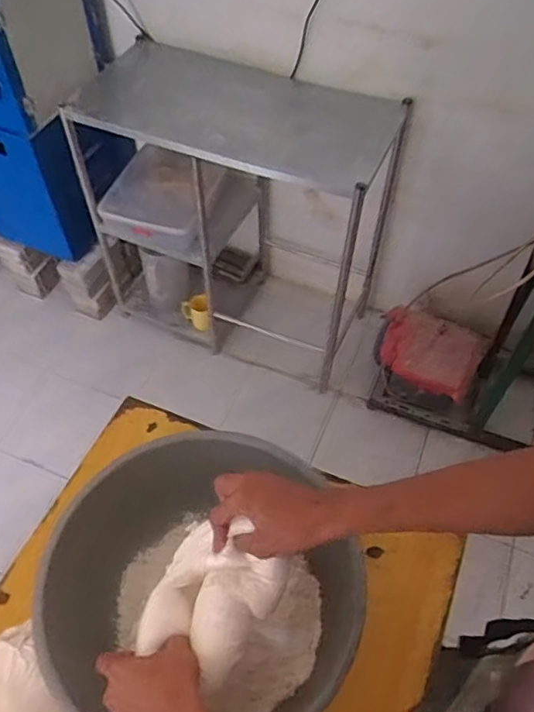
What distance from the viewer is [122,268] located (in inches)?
77.80

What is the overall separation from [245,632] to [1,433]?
150.4 cm

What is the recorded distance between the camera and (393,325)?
1793 millimetres

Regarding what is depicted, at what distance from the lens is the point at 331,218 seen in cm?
183.1

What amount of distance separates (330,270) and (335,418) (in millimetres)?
520

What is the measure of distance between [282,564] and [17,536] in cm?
124.7

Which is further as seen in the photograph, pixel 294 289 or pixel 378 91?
pixel 294 289

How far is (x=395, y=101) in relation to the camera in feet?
4.897

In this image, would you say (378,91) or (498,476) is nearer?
(498,476)

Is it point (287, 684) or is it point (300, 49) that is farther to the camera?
point (300, 49)

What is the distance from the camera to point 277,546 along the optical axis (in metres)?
0.566

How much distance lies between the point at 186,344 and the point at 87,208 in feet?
1.939

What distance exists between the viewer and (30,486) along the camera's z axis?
64.98 inches

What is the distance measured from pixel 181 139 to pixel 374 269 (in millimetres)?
846

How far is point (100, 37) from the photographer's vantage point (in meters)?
1.596

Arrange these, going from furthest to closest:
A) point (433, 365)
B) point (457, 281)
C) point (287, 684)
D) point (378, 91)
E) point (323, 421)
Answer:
point (323, 421) > point (457, 281) > point (433, 365) > point (378, 91) > point (287, 684)

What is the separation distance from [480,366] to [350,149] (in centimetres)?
74.8

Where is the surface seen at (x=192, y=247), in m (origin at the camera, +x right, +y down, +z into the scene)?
(-0.211, -0.306, 1.649)

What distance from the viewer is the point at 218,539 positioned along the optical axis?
0.607 meters

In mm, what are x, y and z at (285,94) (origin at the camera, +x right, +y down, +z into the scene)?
(50, -677, 1527)

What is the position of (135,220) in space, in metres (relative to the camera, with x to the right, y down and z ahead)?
(-0.365, -0.375, 1.620)

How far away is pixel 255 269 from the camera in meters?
2.102

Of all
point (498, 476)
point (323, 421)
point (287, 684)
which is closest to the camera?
point (498, 476)
